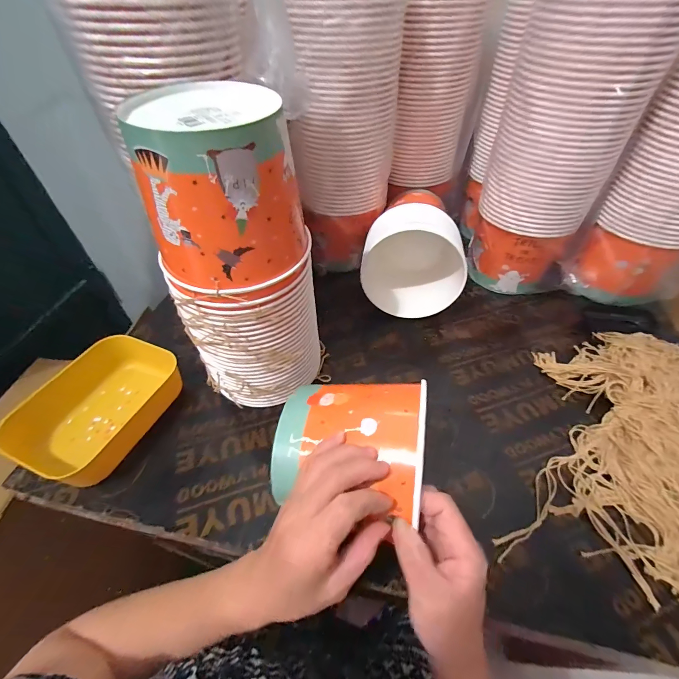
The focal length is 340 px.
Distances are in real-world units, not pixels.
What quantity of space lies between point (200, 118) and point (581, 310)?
0.70 m

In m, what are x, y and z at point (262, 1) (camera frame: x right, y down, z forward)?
(-0.076, -0.331, 0.329)

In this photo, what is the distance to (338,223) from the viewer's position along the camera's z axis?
62.4cm

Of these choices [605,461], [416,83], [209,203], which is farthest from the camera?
[416,83]

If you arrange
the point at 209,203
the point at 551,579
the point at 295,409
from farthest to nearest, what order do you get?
1. the point at 551,579
2. the point at 295,409
3. the point at 209,203

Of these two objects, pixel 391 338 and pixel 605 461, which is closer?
pixel 605 461

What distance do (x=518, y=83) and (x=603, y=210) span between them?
24.5 centimetres

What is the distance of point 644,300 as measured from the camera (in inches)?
23.58

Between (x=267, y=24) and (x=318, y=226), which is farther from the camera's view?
(x=318, y=226)

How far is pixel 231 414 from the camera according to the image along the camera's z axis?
0.47m

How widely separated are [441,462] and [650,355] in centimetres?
35.3

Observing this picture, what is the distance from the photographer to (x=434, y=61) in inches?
20.81

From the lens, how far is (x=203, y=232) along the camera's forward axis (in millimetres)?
287

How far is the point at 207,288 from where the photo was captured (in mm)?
327

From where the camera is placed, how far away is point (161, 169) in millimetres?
256

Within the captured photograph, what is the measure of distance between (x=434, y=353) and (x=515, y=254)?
22.3 cm

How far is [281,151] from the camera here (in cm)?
28.1

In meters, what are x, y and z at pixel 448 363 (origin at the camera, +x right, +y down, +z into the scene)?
(0.173, 0.037, 0.533)

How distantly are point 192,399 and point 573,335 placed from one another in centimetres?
63.3

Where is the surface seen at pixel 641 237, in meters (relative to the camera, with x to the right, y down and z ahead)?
(0.460, -0.155, 0.512)

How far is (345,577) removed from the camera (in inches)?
9.88

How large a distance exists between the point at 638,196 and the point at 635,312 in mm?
214

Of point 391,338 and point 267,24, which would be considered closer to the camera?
point 267,24
